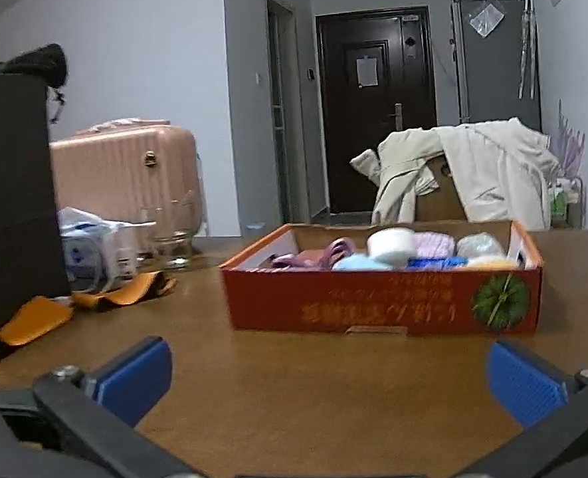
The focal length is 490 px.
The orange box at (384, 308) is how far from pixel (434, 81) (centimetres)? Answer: 465.8
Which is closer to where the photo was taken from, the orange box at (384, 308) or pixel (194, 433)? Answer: pixel (194, 433)
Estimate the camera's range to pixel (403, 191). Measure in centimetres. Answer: 138.4
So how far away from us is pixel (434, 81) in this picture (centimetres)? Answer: 463.7
